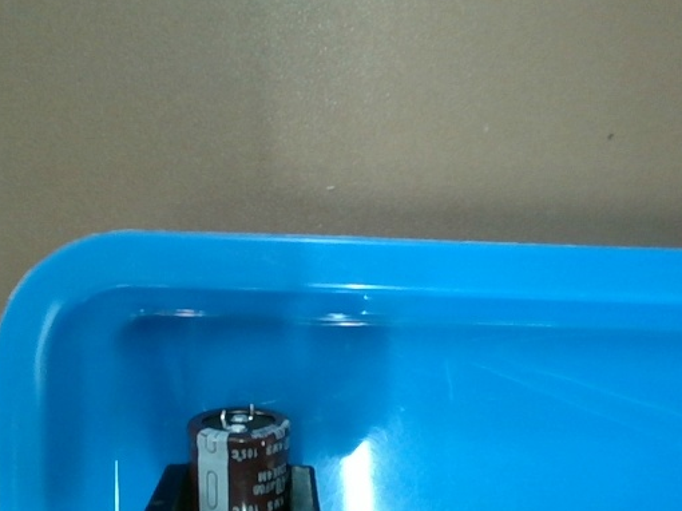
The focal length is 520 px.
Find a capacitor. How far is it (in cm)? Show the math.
Pixel: (237, 444)
Edge pixels: (194, 500), (288, 500)
Span in pixels = 288 - 194 = 94 px
Actual span ≈ 2.7 cm
Depth = focal length · actual span / span in pixels = 520 · 2.7 / 94 = 14.9 cm
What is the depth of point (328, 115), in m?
0.16
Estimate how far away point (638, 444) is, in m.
0.17
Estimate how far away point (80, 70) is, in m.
0.16
